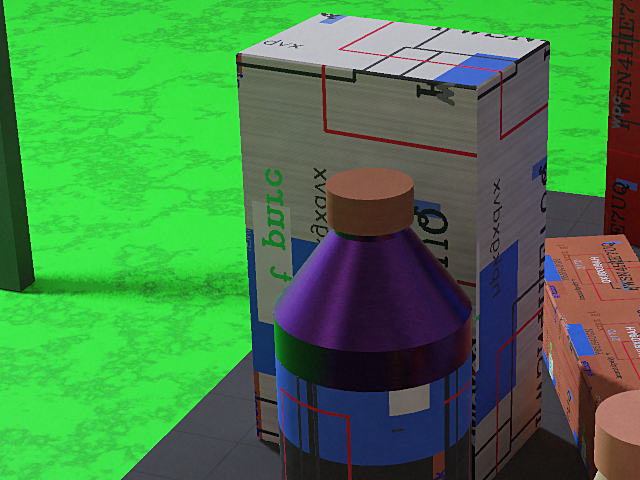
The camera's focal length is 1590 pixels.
Q1. Who's closer to the camera, pixel (296,205) or the bottle @ (373,346)?
A: pixel (296,205)
B: the bottle @ (373,346)
A1. B: the bottle @ (373,346)

Q2. When you look at this picture and think about how far things are from the camera, which would you say is nearer, pixel (231,125) or pixel (626,169)?
A: pixel (231,125)
B: pixel (626,169)
A2. B: pixel (626,169)

Q3. distance camera pixel (67,26)
A: 93.4 inches
B: 340.0 inches
C: 221.0 inches
D: 143.6 inches
A3. D: 143.6 inches

